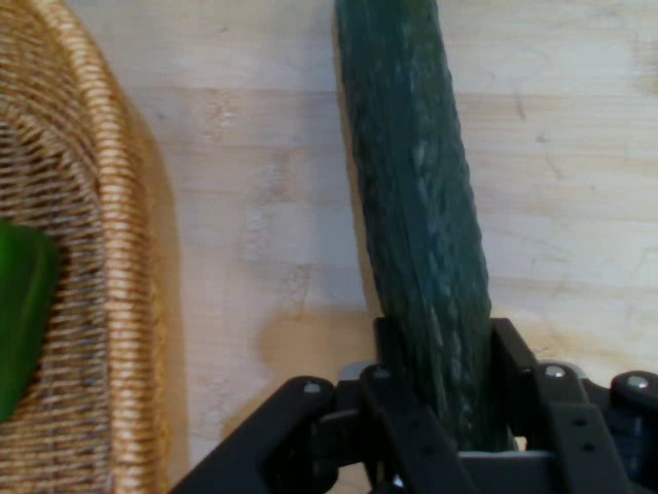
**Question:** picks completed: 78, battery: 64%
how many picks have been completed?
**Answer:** 78 picks

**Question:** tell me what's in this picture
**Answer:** a long dark green cucumber lies on a light wooden surface with one end between a black gripper's fingers, and a wicker basket with something green in it is on the left.

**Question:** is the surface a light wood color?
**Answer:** yes, it's light wood

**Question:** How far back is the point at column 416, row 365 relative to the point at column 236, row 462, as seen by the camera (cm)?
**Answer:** 5.1 cm

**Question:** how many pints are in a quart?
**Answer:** 2 pints

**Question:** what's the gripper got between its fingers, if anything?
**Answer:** it has one end of a long dark green cucumber between its fingers.

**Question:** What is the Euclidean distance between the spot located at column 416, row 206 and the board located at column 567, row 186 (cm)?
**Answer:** 9.0 cm

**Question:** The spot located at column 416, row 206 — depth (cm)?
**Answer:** 16.6 cm

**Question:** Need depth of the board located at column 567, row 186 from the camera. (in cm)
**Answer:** 22.9 cm

